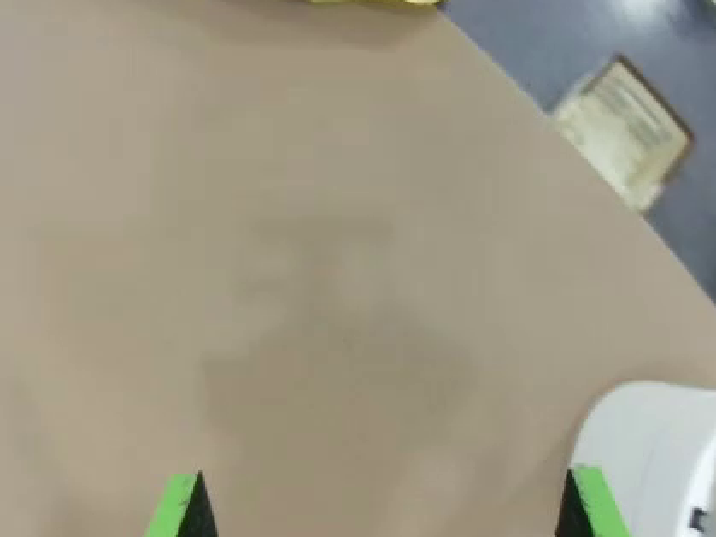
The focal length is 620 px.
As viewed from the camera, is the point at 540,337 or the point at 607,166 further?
the point at 607,166

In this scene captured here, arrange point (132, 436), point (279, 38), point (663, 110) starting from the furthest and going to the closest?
1. point (663, 110)
2. point (279, 38)
3. point (132, 436)

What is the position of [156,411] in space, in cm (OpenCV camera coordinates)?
(-12.6, 8.7, 36.5)

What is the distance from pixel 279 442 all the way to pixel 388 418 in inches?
2.76

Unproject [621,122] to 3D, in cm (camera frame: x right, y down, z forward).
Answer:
(55.9, -32.2, 122.9)

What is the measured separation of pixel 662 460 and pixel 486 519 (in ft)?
0.454

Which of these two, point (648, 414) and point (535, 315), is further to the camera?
point (535, 315)

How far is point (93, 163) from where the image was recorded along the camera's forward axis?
0.371 meters

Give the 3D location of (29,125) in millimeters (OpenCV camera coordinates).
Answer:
(-218, -97, 367)

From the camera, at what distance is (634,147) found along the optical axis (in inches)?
48.52

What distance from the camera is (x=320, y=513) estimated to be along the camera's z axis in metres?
0.371

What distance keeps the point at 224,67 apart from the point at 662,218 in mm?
1268

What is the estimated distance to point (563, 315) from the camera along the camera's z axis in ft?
1.308

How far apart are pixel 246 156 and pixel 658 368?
0.318 metres

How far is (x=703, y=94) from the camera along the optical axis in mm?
1411

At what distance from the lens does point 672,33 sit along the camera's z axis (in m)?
1.412

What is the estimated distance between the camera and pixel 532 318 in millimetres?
396

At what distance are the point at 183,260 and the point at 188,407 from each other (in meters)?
0.090

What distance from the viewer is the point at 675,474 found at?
27.1cm

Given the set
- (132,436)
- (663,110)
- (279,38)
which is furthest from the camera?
(663,110)

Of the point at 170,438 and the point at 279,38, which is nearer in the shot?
the point at 170,438

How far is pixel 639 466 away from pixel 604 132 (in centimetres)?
107.0

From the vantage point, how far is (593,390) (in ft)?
1.304
